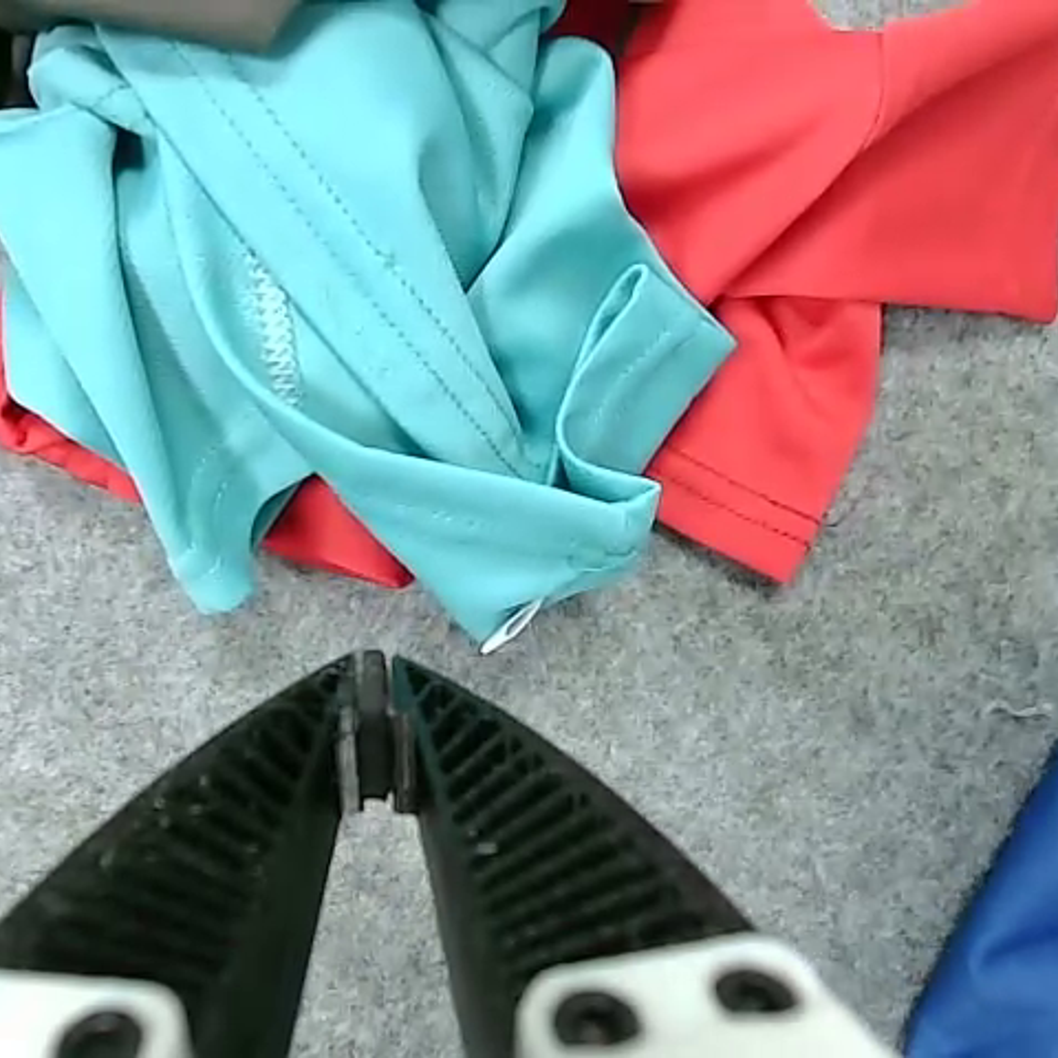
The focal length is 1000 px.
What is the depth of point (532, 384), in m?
0.210
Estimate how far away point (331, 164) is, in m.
0.177
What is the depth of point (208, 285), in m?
0.181
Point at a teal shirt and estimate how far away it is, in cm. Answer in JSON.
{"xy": [351, 258], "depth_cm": 18.2}
